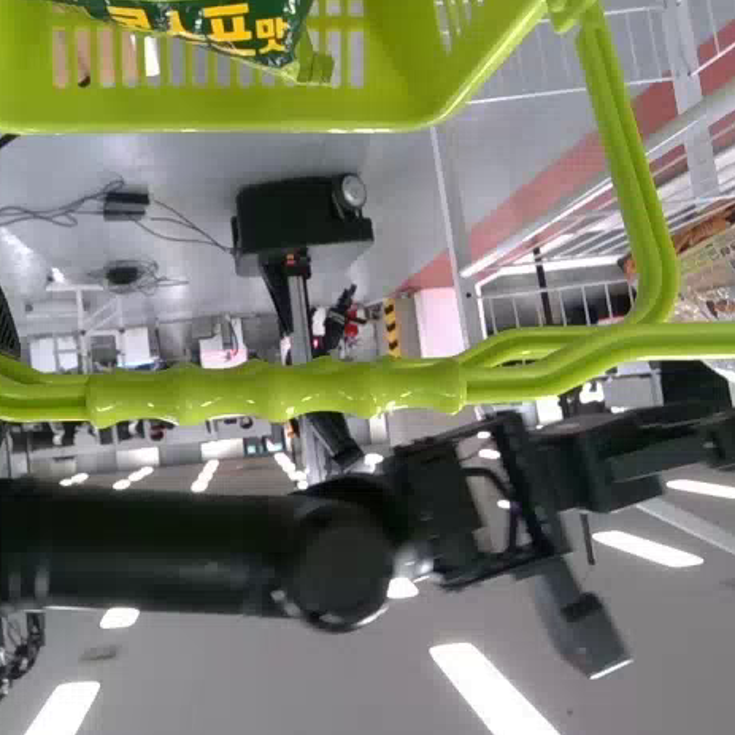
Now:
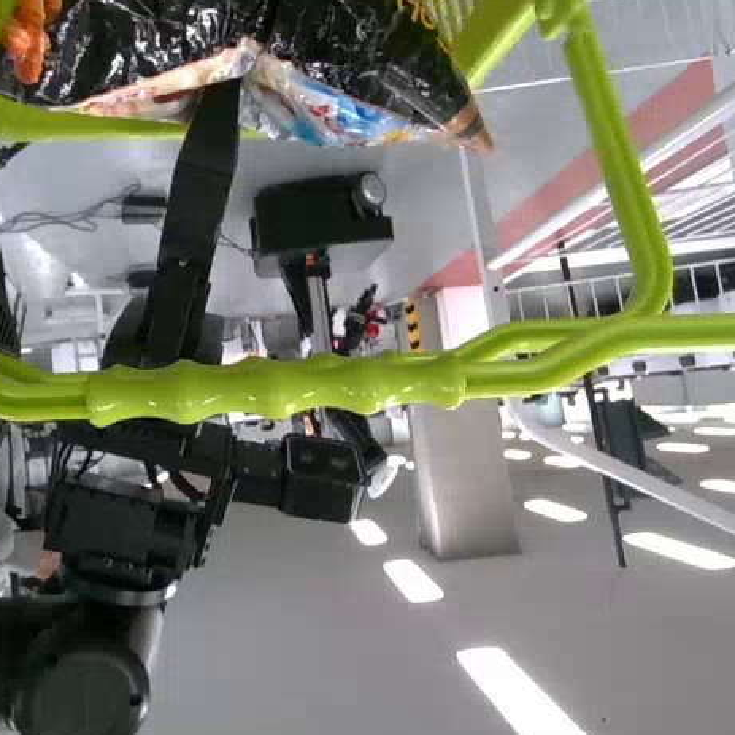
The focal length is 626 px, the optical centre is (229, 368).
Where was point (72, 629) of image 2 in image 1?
moved
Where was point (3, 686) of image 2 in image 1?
moved
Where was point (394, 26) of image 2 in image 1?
moved
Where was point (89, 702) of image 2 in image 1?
moved
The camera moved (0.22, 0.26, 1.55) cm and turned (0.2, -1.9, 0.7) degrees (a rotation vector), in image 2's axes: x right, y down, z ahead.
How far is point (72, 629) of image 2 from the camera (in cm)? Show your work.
Match in image 1: it moved, so can't triangulate
Estimated depth ≈ 34.7 cm
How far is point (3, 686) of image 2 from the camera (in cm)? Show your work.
Match in image 1: it moved, so can't triangulate
Estimated depth ≈ 33.0 cm
